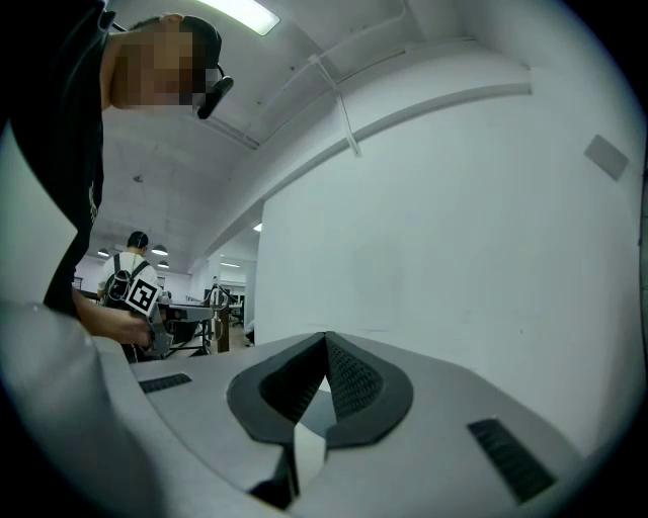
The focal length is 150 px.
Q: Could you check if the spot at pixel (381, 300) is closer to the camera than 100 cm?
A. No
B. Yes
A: B. Yes
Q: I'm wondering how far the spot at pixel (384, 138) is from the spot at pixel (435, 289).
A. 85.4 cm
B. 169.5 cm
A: A. 85.4 cm
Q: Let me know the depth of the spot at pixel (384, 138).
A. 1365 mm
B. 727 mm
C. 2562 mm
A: B. 727 mm
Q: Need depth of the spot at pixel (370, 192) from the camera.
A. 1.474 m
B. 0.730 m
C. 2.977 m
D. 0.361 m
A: B. 0.730 m
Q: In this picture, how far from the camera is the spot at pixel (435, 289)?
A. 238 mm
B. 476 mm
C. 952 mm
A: B. 476 mm
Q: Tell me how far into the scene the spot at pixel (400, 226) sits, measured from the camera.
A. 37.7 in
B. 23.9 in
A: B. 23.9 in
